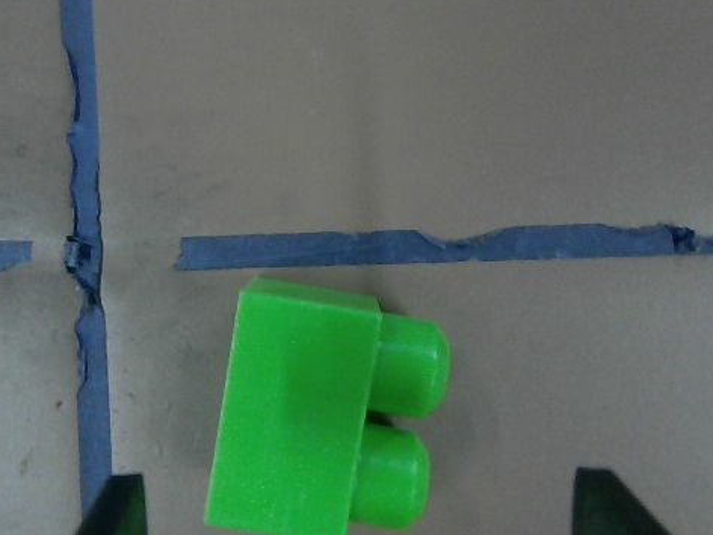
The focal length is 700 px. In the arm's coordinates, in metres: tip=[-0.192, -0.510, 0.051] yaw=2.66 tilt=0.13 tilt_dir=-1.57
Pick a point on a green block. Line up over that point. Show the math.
Green block: pixel (319, 358)
Spot straight below the gripper: (356, 463)
Offset right in the picture ~ -0.009 m
Offset up in the picture ~ 0.027 m
Picture right, in the arm's axes = (cos(yaw), sin(yaw)) = (cos(2.66), sin(2.66)) = (-0.886, 0.463)
Picture up, in the arm's axes = (-sin(yaw), cos(yaw)) = (-0.463, -0.886)
Move = offset right * picture right + offset up * picture up = -0.009 * (-0.886, 0.463) + 0.027 * (-0.463, -0.886) = (-0.005, -0.028) m
Target = tip + move = (-0.192, -0.510) + (-0.005, -0.028) = (-0.197, -0.538) m
Length of the move = sqrt((-0.005)**2 + (-0.028)**2) = 0.028 m
Already lined up (within 0.02 m)? 0.028 >= 0.02, so no
